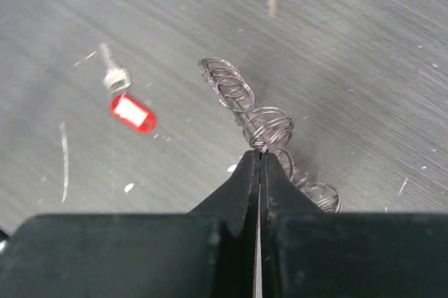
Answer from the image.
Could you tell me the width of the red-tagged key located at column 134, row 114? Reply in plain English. Side to side, the width of the red-tagged key located at column 134, row 114 is about 0.9 inches.
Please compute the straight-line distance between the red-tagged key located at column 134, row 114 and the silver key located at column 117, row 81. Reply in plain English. Taking depth into account, the red-tagged key located at column 134, row 114 and the silver key located at column 117, row 81 are 1.5 inches apart.
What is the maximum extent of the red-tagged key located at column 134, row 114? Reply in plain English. Judging from the image, the red-tagged key located at column 134, row 114 is about 1.9 inches long.
